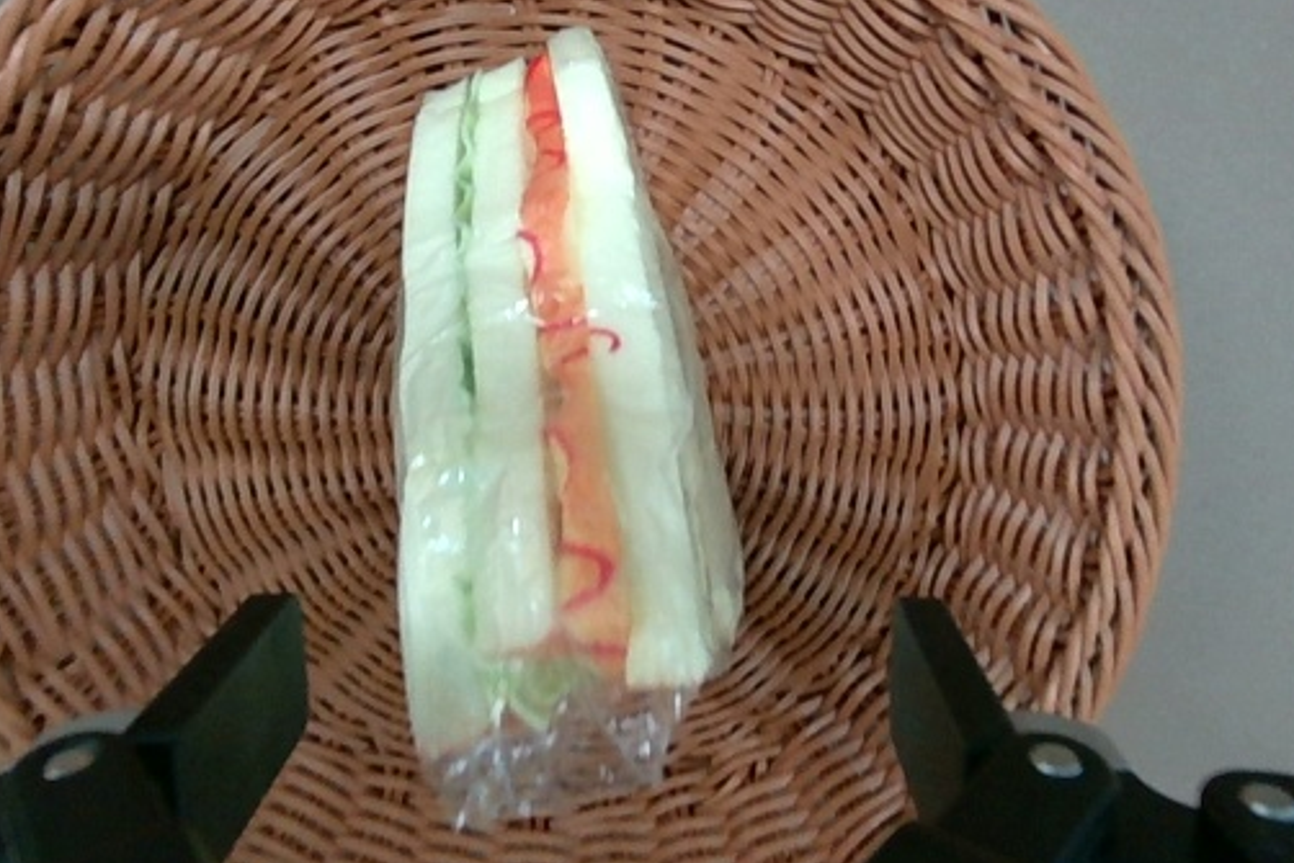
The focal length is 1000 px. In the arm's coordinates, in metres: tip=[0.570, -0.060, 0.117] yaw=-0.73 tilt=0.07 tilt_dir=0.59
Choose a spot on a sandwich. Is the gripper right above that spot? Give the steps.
Sandwich: at (545, 408)
Spot straight below the gripper: (605, 614)
Gap right in the picture ≈ -0.010 m
Gap up in the picture ≈ 0.032 m
Picture right, in the arm's axes = (cos(yaw), sin(yaw)) = (cos(-0.73), sin(-0.73)) = (0.745, -0.667)
Picture up, in the arm's axes = (-sin(yaw), cos(yaw)) = (0.667, 0.745)
Move = gap right × picture right + gap up × picture up = -0.010 × (0.745, -0.667) + 0.032 × (0.667, 0.745) = (0.014, 0.031) m
New position = tip + move = (0.570, -0.060) + (0.014, 0.031) = (0.584, -0.029) m
Length of the move = √(0.014² + 0.031²) = 0.034 m
Lined up (within 0.02 m)? 0.034 ≥ 0.02, so no
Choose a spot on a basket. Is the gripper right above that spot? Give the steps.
Basket: at (929, 179)
Spot straight below the gripper: (605, 614)
Gap right in the picture ≈ 0.078 m
Gap up in the picture ≈ 0.071 m
Picture right, in the arm's axes = (cos(yaw), sin(yaw)) = (cos(-0.73), sin(-0.73)) = (0.745, -0.667)
Picture up, in the arm's axes = (-sin(yaw), cos(yaw)) = (0.667, 0.745)
Move = gap right × picture right + gap up × picture up = 0.078 × (0.745, -0.667) + 0.071 × (0.667, 0.745) = (0.105, 0.001) m
New position = tip + move = (0.570, -0.060) + (0.105, 0.001) = (0.675, -0.059) m
Length of the move = √(0.105² + 0.001²) = 0.105 m
Lined up (within 0.02 m)? 0.105 ≥ 0.02, so no
